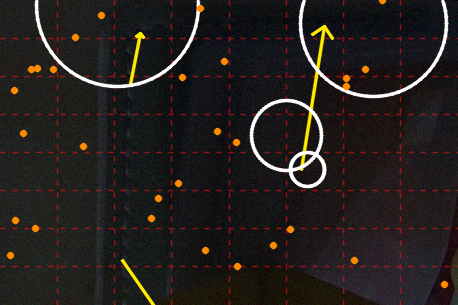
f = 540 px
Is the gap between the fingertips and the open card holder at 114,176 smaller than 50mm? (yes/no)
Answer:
yes
